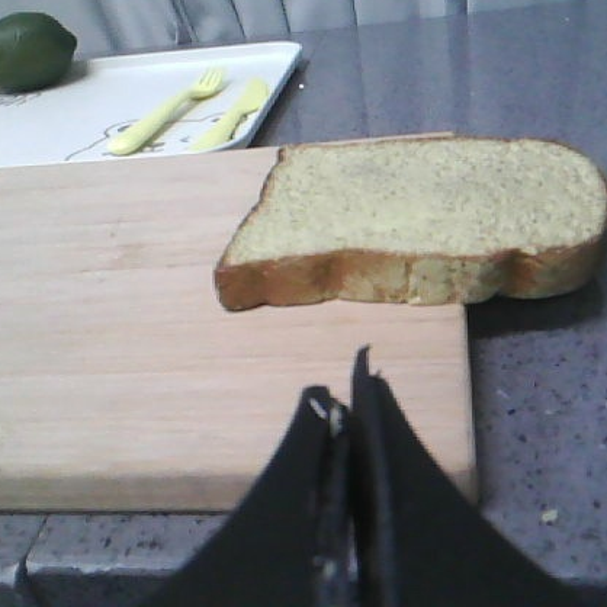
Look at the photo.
Operator: From the wrist camera view, is the bread @ 417,221 on the gripper's left side? Reply YES or NO.
Robot: NO
Operator: Still short of the bread @ 417,221 after the jaws advance 10 inches straight ahead? Reply YES or NO.
Robot: NO
